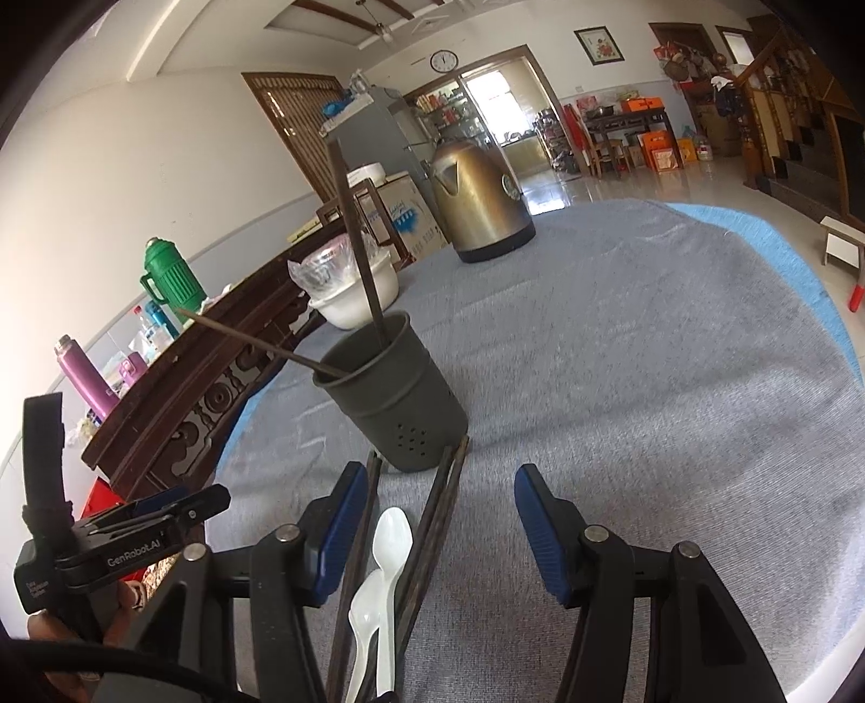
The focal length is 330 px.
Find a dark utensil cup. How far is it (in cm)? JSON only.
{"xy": [394, 391], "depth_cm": 20.9}
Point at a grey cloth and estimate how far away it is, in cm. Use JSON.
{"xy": [635, 355], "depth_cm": 22.9}
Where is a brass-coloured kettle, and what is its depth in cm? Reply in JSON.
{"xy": [487, 220], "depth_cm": 50.1}
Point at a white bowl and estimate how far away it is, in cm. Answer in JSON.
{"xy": [344, 309], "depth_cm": 55.9}
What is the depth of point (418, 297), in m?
0.56
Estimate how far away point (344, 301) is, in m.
0.55
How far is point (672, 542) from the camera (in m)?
0.12
